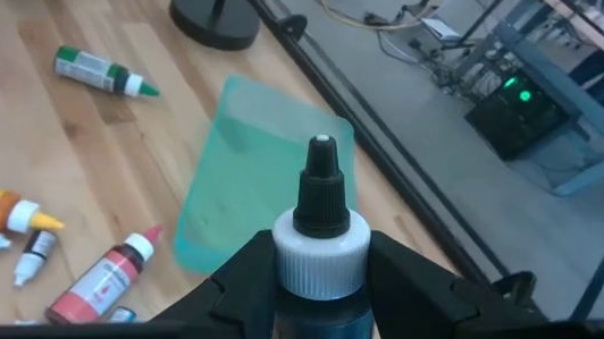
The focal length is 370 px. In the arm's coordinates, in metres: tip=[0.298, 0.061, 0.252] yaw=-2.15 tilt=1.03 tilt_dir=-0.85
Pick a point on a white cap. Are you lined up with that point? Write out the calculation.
White cap: pixel (319, 247)
Spot straight below the gripper: (320, 244)
Error right in the image ≈ -0.008 m
Error up in the image ≈ -0.008 m
Image right, in the arm's axes = (cos(yaw), sin(yaw)) = (cos(-2.15), sin(-2.15)) = (-0.547, -0.837)
Image up, in the arm's axes = (-sin(yaw), cos(yaw)) = (0.837, -0.547)
Move = error right * image right + error up * image up = -0.008 * (-0.547, -0.837) + (-0.008) * (0.837, -0.547) = (-0.002, 0.011) m
Target = tip + move = (0.298, 0.061) + (-0.002, 0.011) = (0.296, 0.072) m
Length of the move = sqrt((-0.002)^2 + 0.011^2) = 0.011 m
Lined up (within 0.02 m)? 0.011 < 0.02, so yes
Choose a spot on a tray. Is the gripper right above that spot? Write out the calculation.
Tray: pixel (260, 168)
Spot straight below the gripper: (320, 244)
Error right in the image ≈ 0.080 m (measured in the arm's xy plane; from this camera angle, the point appears left of the landing spot)
Error up in the image ≈ 0.253 m
Image right, in the arm's axes = (cos(yaw), sin(yaw)) = (cos(-2.15), sin(-2.15)) = (-0.547, -0.837)
Image up, in the arm's axes = (-sin(yaw), cos(yaw)) = (0.837, -0.547)
Move = error right * image right + error up * image up = 0.080 * (-0.547, -0.837) + 0.253 * (0.837, -0.547) = (0.168, -0.205) m
Target = tip + move = (0.298, 0.061) + (0.168, -0.205) = (0.466, -0.144) m
Length of the move = sqrt(0.168^2 + (-0.205)^2) = 0.265 m
Lined up (within 0.02 m)? 0.265 >= 0.02, so no
